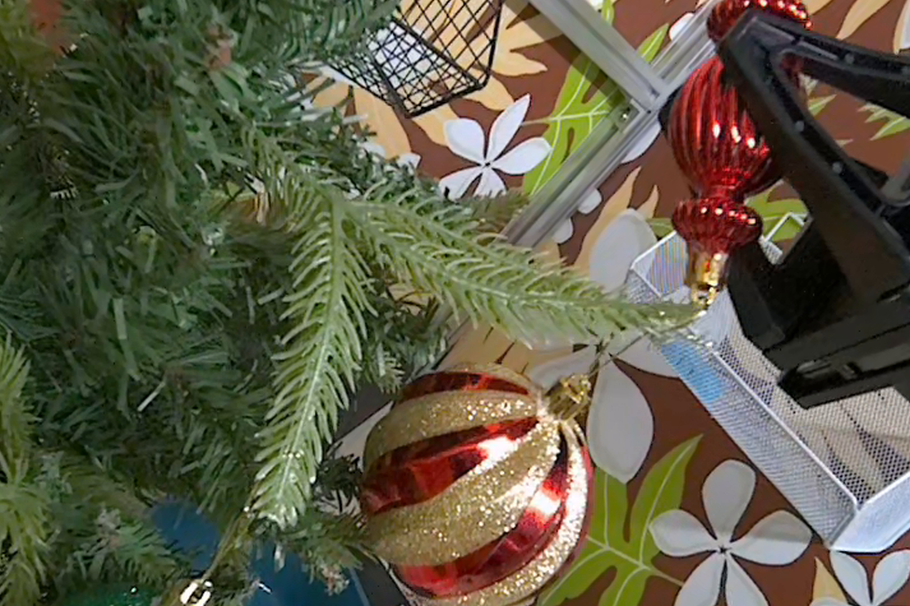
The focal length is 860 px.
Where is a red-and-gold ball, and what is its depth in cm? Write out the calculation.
Position in the image: (472, 493)
Opposite edges: (361, 489), (587, 489)
Apparent span = 587 − 361 = 226 px
Actual span ≈ 6.8 cm
Depth = focal length × actual span / apparent span = 860 × 6.8 / 226 = 25.9 cm
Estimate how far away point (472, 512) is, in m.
0.247
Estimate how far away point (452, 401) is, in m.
0.257
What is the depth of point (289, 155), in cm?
23.7
